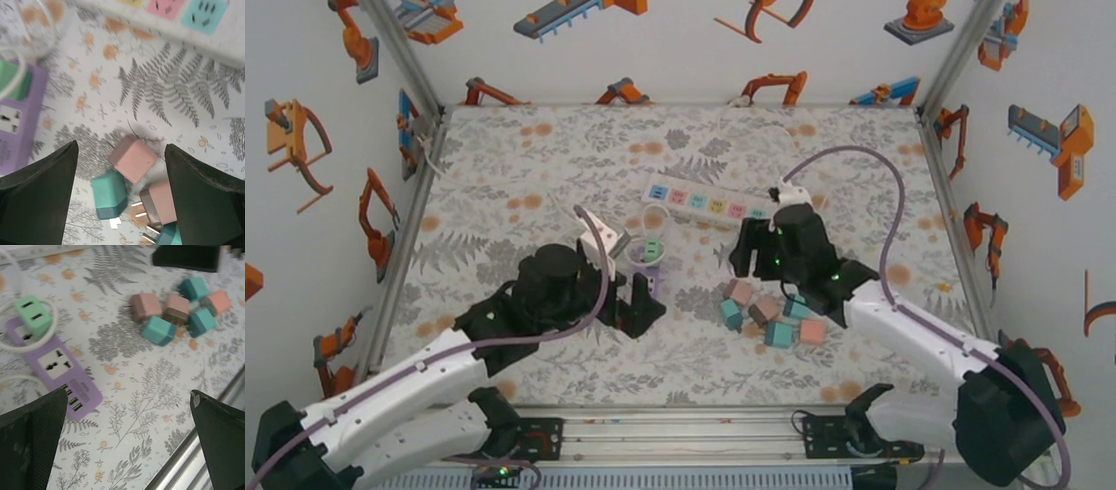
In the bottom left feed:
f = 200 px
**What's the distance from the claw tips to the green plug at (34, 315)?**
14.9 cm

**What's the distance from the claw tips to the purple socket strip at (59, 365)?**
14.7 cm

